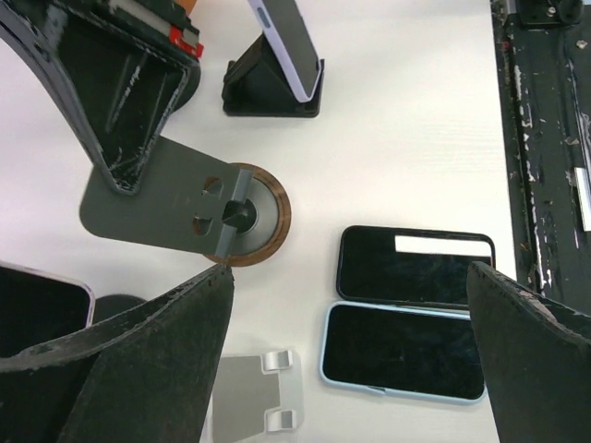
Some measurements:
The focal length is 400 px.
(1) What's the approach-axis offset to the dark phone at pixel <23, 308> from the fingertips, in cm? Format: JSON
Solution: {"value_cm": 3.5}
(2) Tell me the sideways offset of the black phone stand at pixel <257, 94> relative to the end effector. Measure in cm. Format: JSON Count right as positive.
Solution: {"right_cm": -10.8}
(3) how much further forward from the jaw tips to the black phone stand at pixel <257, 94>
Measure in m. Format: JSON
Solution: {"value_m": 0.328}
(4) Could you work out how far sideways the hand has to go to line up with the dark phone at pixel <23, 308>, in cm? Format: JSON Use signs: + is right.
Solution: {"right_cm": -20.2}
